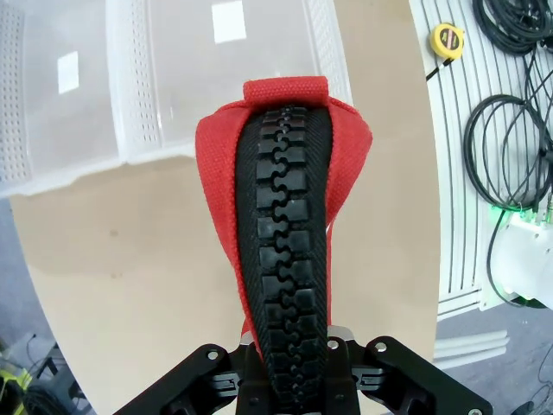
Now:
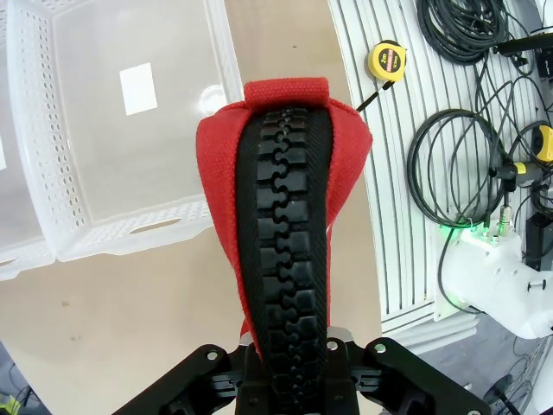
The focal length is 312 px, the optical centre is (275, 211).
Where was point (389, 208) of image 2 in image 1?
[445, 182]
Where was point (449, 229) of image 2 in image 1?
[500, 211]
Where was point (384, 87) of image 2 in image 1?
[444, 64]
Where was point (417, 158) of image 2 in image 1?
[473, 137]
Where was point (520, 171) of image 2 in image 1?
out of view
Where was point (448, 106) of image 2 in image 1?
[500, 92]
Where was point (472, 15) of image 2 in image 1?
[520, 12]
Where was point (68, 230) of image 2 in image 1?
[141, 138]
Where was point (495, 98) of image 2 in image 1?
[542, 87]
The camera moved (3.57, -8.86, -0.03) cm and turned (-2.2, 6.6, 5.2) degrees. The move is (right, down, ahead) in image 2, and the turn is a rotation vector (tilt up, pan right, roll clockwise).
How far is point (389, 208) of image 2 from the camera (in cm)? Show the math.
Same point in image 1: (445, 182)
Lens distortion: too large to triangulate
Depth ≈ 51.9 cm
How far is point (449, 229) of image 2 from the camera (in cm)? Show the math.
Same point in image 1: (500, 211)
Lens distortion: too large to triangulate
Depth ≈ 53.5 cm
